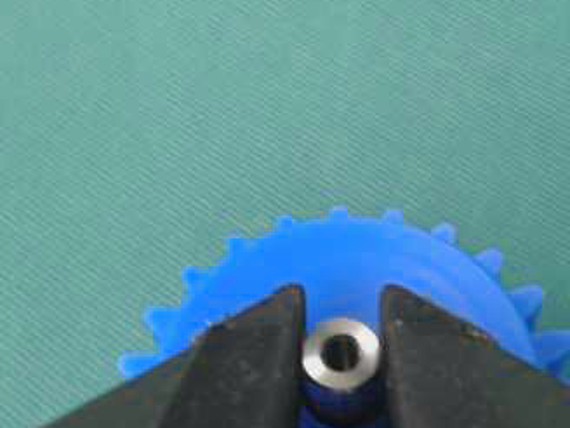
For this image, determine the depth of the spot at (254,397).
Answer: 11.0 centimetres
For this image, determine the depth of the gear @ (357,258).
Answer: 17.9 centimetres
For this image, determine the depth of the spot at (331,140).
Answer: 24.1 centimetres
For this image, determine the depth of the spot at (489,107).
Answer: 24.3 centimetres
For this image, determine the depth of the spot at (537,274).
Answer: 22.2 centimetres
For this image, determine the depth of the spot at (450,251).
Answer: 17.8 centimetres
